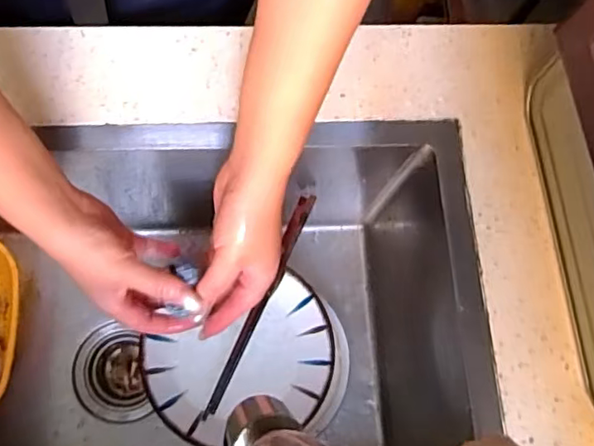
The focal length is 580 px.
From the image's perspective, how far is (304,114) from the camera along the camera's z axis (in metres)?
0.421

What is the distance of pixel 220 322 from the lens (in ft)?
1.675

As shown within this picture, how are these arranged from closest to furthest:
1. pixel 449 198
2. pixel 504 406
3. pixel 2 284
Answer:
pixel 504 406, pixel 449 198, pixel 2 284

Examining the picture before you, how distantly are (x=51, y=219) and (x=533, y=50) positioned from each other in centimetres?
44.8

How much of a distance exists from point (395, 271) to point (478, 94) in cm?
22.2

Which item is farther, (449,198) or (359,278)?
(359,278)

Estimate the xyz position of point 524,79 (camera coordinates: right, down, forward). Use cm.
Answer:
(20.5, -13.1, 54.5)

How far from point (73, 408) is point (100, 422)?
0.035 meters

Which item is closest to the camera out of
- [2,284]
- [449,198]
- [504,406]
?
[504,406]

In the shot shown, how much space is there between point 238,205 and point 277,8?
0.467 ft

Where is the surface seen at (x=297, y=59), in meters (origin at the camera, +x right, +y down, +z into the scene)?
(-0.001, -0.113, 0.401)

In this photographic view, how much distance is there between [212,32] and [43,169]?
0.208 m

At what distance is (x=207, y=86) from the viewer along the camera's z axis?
506 mm

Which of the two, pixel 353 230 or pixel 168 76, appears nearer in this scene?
pixel 168 76

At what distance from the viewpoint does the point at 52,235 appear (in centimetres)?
40.8

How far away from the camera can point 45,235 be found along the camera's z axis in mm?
407

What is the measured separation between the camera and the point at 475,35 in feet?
1.829

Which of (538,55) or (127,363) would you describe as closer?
(538,55)

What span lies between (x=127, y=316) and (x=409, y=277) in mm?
322

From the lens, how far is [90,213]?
1.435ft

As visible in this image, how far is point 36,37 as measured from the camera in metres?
0.498

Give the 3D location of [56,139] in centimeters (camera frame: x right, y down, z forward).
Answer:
(-19.8, -6.8, 45.8)

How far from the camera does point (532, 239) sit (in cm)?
50.5
